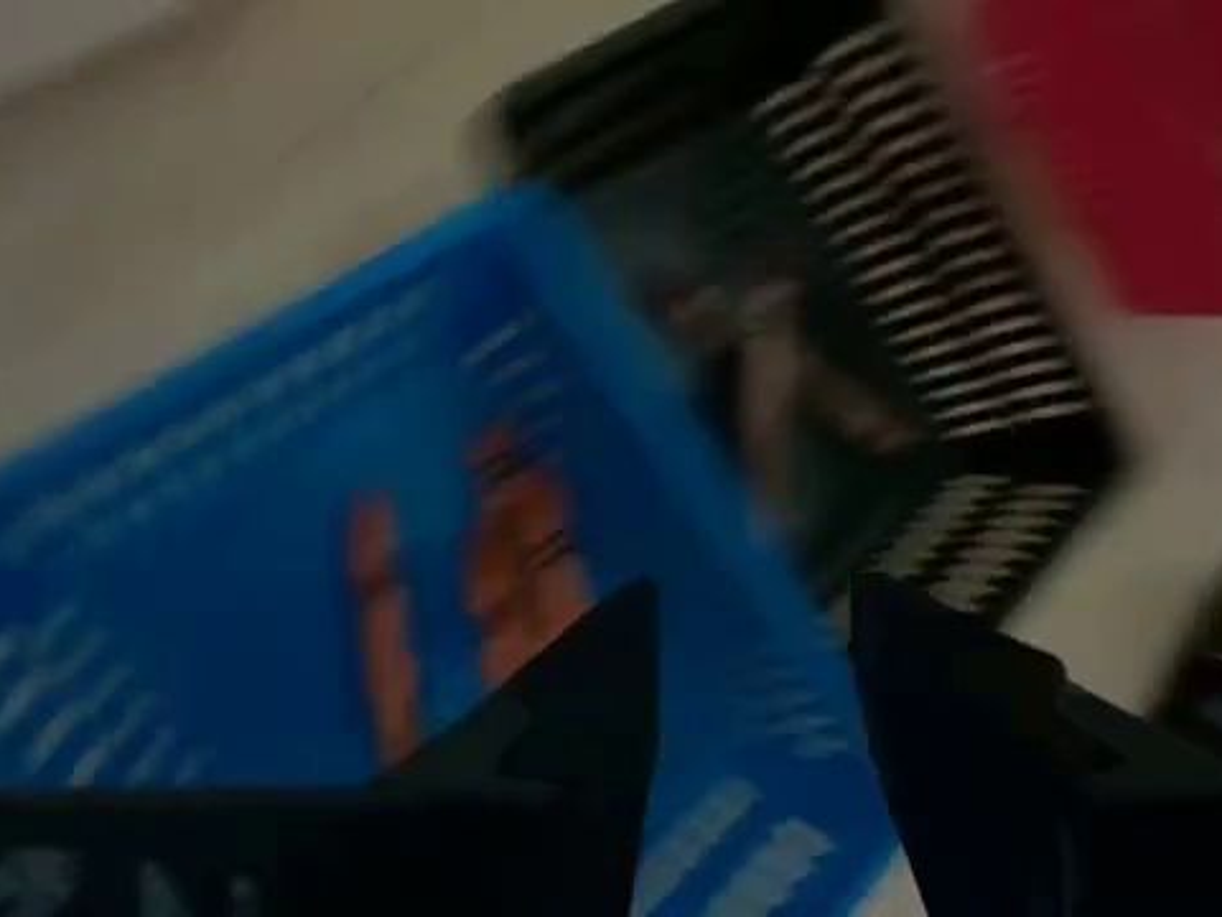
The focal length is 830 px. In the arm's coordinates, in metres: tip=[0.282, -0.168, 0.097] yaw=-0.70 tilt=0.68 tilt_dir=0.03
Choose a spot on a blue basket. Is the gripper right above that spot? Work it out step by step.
Blue basket: at (115, 625)
Spot straight below the gripper: (523, 579)
Gap right in the picture ~ -0.079 m
Gap up in the picture ~ -0.007 m
Picture right, in the arm's axes = (cos(yaw), sin(yaw)) = (cos(-0.70), sin(-0.70)) = (0.765, -0.644)
Picture up, in the arm's axes = (-sin(yaw), cos(yaw)) = (0.644, 0.765)
Move = gap right * picture right + gap up * picture up = -0.079 * (0.765, -0.644) + (-0.007) * (0.644, 0.765) = (-0.065, 0.046) m
Goal = tip + move = (0.282, -0.168) + (-0.065, 0.046) = (0.217, -0.122) m
Distance to move = sqrt((-0.065)**2 + 0.046**2) = 0.080 m
Lined up (within 0.02 m)? 0.080 >= 0.02, so no
